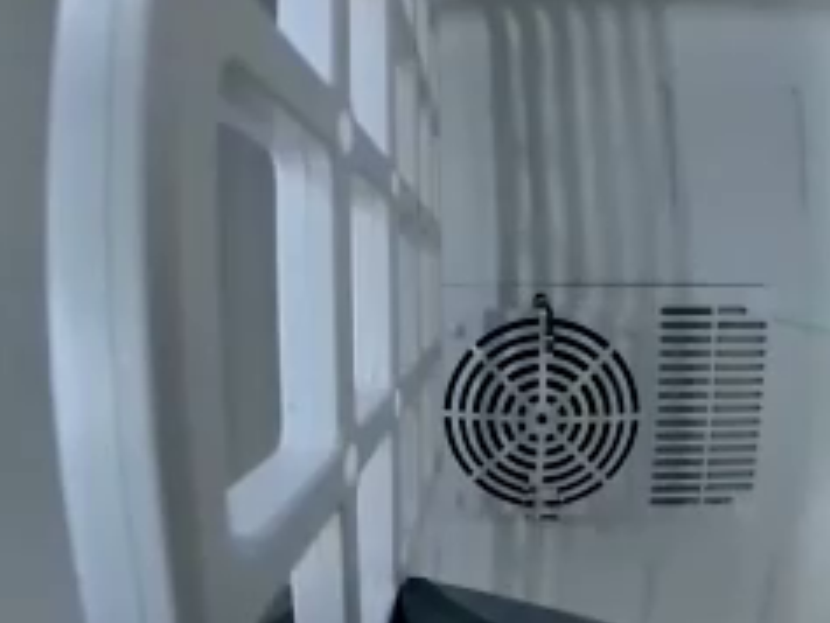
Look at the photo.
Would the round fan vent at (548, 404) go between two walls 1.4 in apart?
no

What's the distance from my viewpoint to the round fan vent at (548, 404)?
7.9 in

